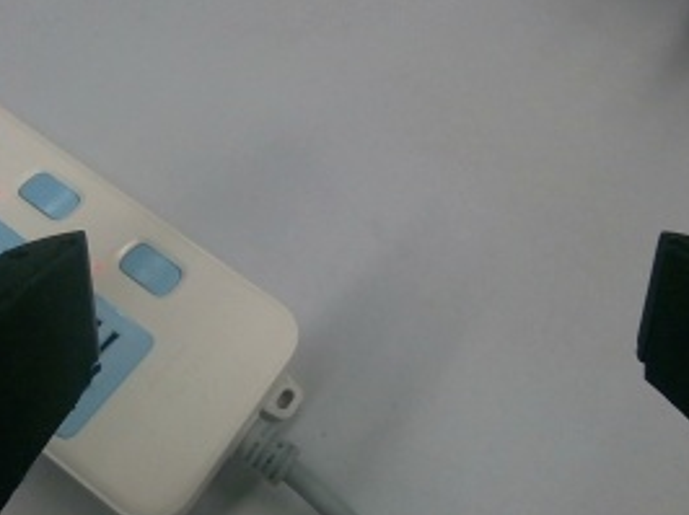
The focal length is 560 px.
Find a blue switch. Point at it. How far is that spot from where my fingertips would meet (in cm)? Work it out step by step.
Where the fingertips would meet: at (364, 249), depth ~ 11.4 cm
Blue switch: at (146, 265), depth ~ 17.6 cm
Ahead = object depth - fingertip depth = 17.6 - 11.4 = 6.2 cm
Right of the fingertips ~ -6.3 cm
Down from the fingertips ~ 0.9 cm
Total distance = sqrt(ahead**2 + right**2 + down**2) = sqrt(6.2**2 + (-6.3)**2 + 0.9**2) = 8.9 cm
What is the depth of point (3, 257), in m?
0.080
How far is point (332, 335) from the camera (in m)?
0.204
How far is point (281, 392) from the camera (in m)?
0.187
